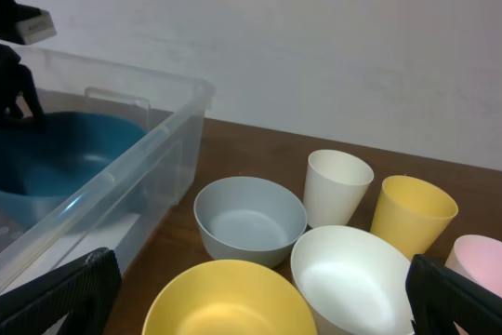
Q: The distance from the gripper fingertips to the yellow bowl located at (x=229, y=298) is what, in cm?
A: 18.8
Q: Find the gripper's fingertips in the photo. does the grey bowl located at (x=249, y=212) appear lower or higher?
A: higher
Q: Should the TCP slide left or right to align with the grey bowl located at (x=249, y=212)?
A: left
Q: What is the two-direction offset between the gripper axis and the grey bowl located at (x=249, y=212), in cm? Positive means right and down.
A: (-1.3, 14.0)
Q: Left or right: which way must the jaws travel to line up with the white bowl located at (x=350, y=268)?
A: right
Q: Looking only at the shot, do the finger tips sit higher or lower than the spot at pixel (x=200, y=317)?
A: higher
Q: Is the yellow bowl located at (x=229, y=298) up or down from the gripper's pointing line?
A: down
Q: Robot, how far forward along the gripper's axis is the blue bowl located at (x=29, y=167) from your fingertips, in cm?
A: 23.6
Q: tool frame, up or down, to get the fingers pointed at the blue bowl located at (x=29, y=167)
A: down
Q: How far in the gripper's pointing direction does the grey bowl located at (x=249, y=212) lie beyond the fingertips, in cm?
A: 25.0
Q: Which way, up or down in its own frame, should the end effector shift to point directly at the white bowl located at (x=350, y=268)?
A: down
